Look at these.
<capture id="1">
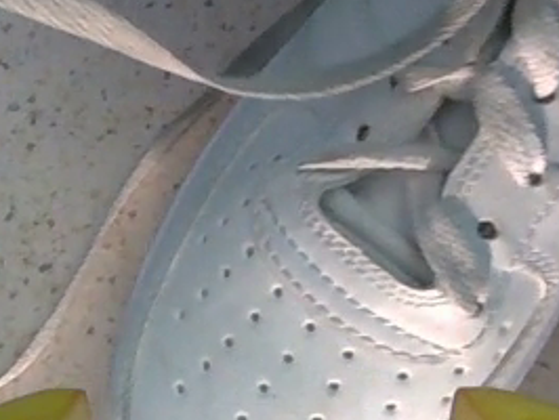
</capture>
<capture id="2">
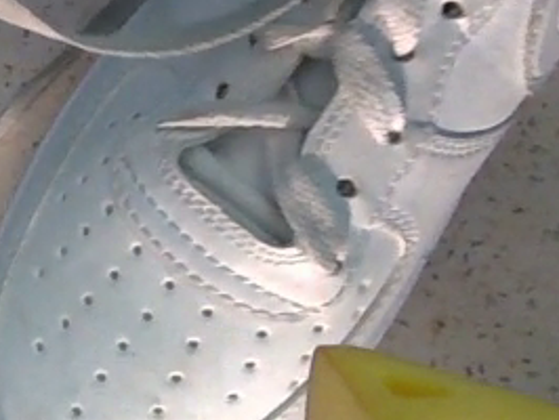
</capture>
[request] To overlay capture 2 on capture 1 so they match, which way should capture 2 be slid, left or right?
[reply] right
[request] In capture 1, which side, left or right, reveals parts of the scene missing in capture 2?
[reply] left
